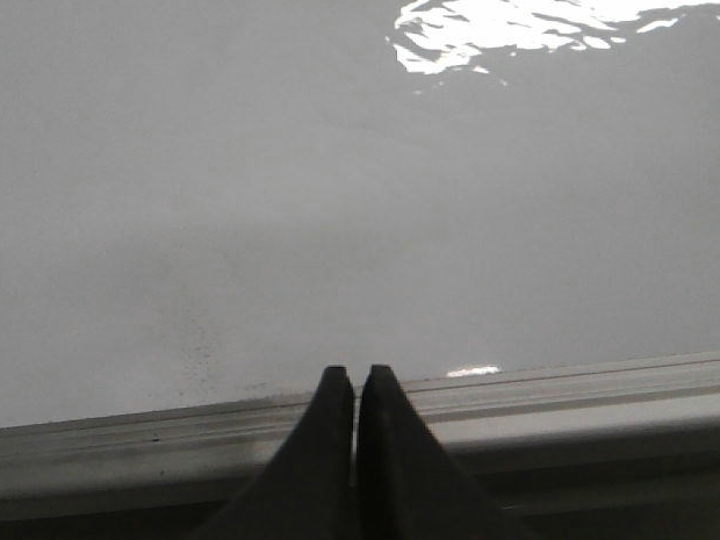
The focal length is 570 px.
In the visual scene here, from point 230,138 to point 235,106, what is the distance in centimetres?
1.0

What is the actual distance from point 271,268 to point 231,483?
58 mm

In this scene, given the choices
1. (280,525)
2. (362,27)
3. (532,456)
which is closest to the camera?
(280,525)

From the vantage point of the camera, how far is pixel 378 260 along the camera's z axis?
0.165 m

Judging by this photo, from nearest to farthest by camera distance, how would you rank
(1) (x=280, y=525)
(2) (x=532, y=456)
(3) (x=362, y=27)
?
(1) (x=280, y=525) → (2) (x=532, y=456) → (3) (x=362, y=27)

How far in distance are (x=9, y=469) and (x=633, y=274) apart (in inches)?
7.07

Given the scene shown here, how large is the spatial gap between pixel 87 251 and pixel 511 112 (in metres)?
0.133

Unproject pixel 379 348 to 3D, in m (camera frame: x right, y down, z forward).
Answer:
(0.005, 0.022, 0.163)

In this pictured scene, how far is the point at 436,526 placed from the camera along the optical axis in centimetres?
6.6

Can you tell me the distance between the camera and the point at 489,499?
0.238 feet

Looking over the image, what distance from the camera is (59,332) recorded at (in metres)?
0.165

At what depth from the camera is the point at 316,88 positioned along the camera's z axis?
6.80 inches

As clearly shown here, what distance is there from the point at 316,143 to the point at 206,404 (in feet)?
0.268

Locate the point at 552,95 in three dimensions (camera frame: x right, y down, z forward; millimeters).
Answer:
(59, -54, 176)

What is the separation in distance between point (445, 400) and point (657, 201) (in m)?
0.084

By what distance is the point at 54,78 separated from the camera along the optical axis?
17.4 centimetres

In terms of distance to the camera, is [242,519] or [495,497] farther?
[495,497]

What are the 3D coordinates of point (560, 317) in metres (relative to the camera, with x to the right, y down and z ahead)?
(0.056, 0.013, 0.162)

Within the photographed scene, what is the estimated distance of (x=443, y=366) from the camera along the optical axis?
16.1 centimetres

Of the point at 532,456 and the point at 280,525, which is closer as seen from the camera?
the point at 280,525

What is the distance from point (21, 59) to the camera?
174mm

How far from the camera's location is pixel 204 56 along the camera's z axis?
17.4 centimetres
